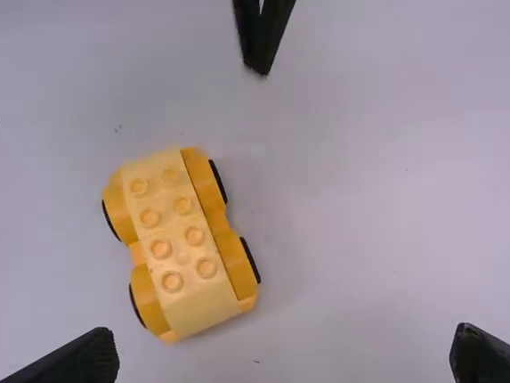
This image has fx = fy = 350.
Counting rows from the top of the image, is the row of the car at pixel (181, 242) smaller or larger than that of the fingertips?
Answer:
Smaller
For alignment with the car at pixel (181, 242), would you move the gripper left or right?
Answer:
Left
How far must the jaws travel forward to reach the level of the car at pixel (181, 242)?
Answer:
6.7 cm
